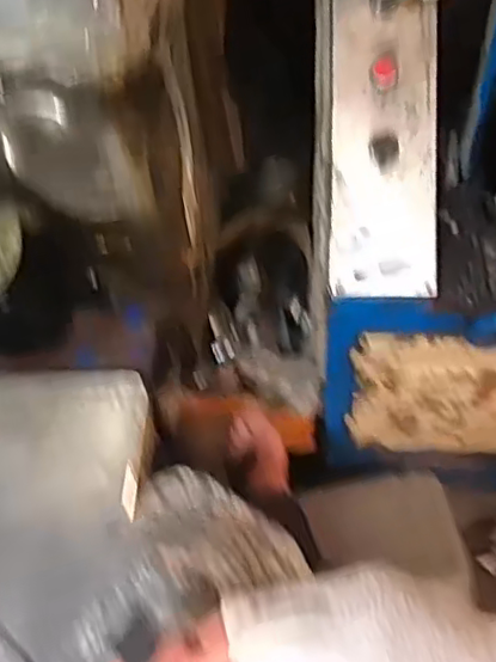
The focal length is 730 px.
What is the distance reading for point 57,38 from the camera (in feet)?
1.736

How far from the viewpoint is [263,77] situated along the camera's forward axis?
1.586 m

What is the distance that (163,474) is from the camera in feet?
2.112

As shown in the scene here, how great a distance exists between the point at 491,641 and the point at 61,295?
656mm

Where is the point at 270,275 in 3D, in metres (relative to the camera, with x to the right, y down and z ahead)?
(0.038, -0.095, 1.233)

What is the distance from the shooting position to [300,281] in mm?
1243

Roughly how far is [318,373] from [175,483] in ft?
1.764

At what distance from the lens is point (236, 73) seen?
157.8cm

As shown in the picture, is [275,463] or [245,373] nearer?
[275,463]

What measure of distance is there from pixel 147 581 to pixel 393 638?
7.99 inches

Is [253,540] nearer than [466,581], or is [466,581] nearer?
[253,540]

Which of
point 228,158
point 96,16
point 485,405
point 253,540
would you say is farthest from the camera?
point 485,405

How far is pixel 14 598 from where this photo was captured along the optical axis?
1.941 ft

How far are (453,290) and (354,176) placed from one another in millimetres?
197

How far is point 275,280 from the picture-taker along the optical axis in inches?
48.47

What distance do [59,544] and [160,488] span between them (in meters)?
0.092

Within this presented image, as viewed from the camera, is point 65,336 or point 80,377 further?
point 65,336

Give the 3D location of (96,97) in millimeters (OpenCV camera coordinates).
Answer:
(-122, -187, 576)

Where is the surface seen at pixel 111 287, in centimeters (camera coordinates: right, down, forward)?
(-16.1, -5.3, 86.7)

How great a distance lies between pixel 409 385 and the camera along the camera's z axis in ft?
3.416

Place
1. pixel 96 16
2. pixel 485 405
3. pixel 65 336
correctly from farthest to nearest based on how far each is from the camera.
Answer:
pixel 485 405, pixel 65 336, pixel 96 16

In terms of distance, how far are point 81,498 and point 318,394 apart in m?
0.564

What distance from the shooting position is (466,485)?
1388 mm
